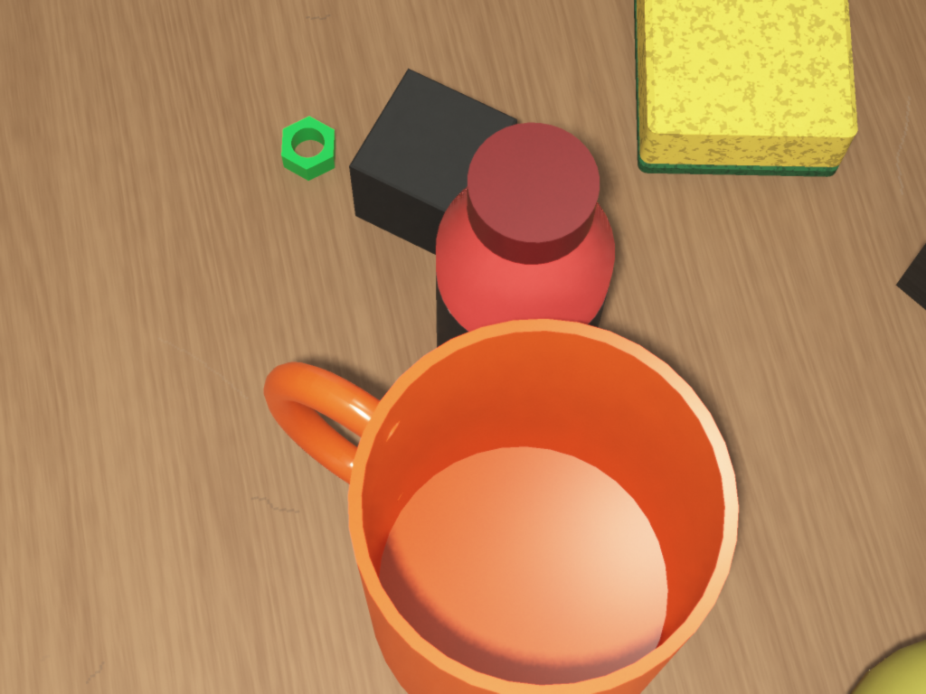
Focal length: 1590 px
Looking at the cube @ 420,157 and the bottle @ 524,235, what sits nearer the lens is the bottle.
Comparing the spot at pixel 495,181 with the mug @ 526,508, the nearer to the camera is the spot at pixel 495,181.
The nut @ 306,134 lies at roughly 0.499m from the camera.
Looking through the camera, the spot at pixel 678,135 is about 0.475m away.
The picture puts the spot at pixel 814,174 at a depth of 0.498m.
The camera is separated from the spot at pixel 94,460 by 0.467m.
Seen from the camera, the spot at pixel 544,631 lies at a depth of 0.448m.
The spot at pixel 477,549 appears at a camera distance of 0.455m.
